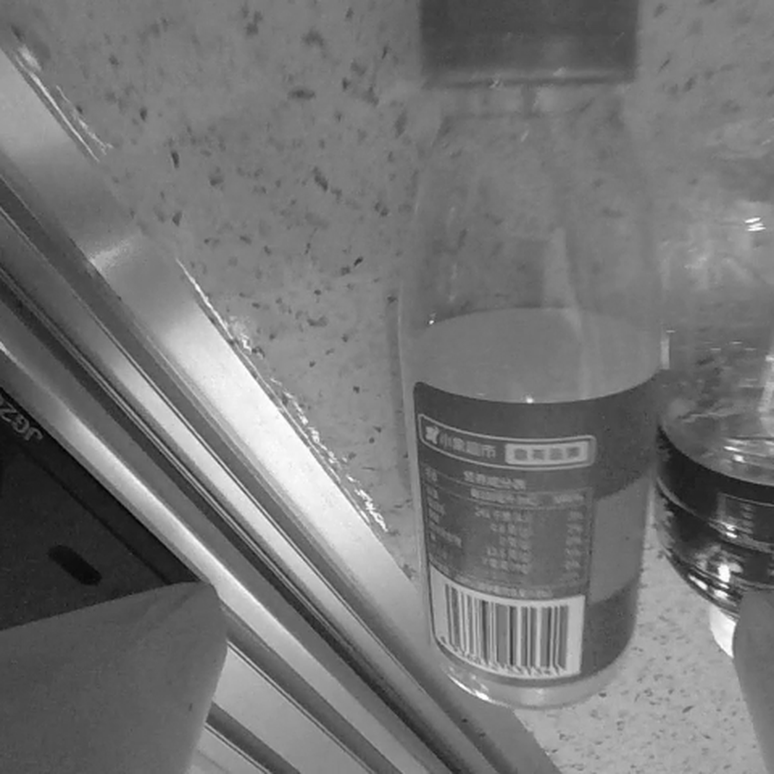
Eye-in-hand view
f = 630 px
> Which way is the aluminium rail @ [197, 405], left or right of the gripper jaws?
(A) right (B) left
(B) left
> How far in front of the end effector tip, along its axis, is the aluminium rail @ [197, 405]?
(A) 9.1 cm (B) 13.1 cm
(A) 9.1 cm
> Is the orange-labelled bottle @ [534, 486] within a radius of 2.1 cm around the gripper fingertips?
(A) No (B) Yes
(A) No
